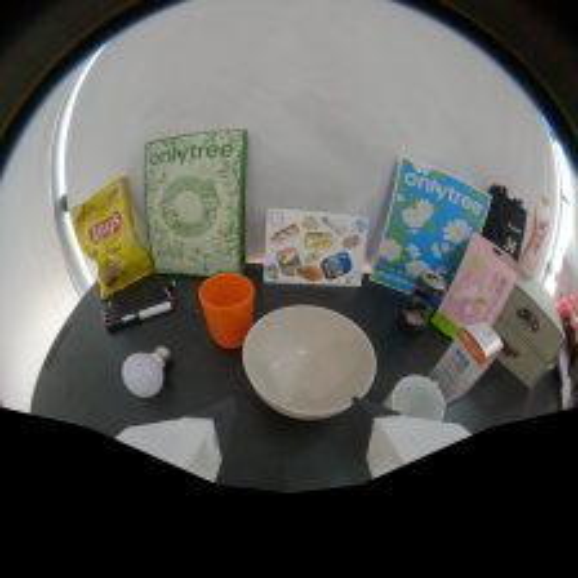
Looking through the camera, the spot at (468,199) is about 29 centimetres away.
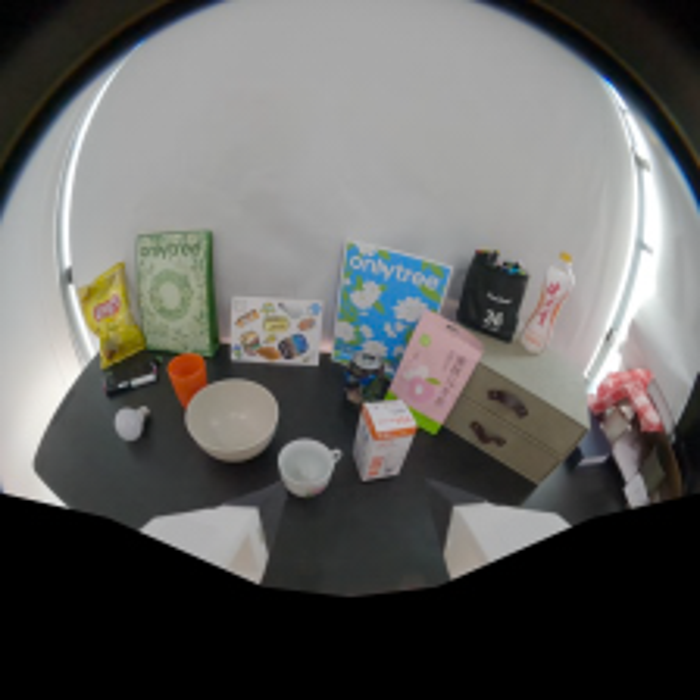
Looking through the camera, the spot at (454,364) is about 45 centimetres away.
